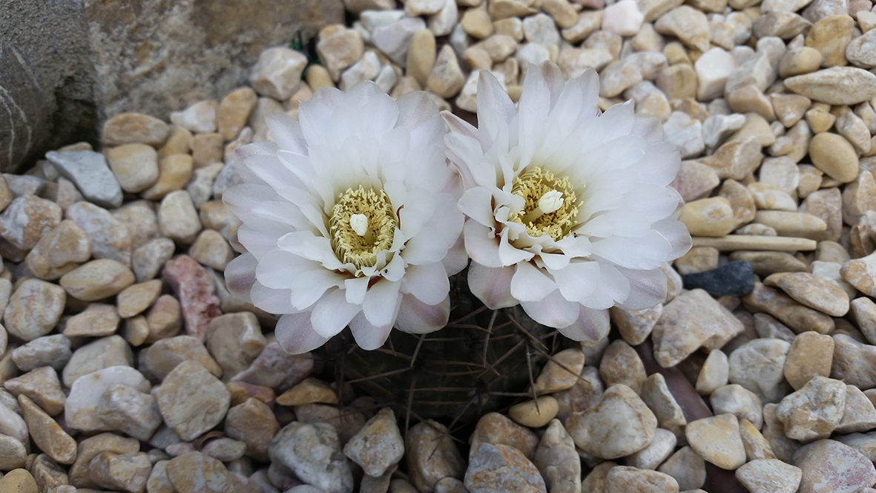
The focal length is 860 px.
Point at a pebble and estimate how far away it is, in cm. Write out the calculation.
Pixel: (613, 425)
Edge pixels: (571, 436), (653, 414)
Size in pixels = sqrt((653 - 571)^2 + (436 - 414)^2) = 85 px
True size ≈ 2.2 cm
Distance = focal length * true size / size in pixels = 860 * 2.2 / 85 = 22.3 cm
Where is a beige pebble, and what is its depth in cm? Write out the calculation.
Pixel: (717, 440)
Edge pixels: (691, 421), (745, 462)
Size in pixels = sqrt((745 - 691)^2 + (462 - 421)^2) = 68 px
True size ≈ 1.7 cm
Distance = focal length * true size / size in pixels = 860 * 1.7 / 68 = 21.5 cm
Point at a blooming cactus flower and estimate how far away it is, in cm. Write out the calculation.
Pixel: (566, 202)
Edge pixels: (487, 73), (608, 328)
Size in pixels = sqrt((608 - 487)^2 + (328 - 73)^2) = 282 px
True size ≈ 6.0 cm
Distance = focal length * true size / size in pixels = 860 * 6.0 / 282 = 18.3 cm
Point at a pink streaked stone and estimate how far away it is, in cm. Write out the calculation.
Pixel: (193, 294)
Edge pixels: (179, 255), (206, 339)
Size in pixels = sqrt((206 - 179)^2 + (339 - 255)^2) = 88 px
True size ≈ 2.7 cm
Distance = focal length * true size / size in pixels = 860 * 2.7 / 88 = 26.4 cm
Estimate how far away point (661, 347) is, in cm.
24.0
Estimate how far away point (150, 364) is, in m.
0.246
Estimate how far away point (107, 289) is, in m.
0.253
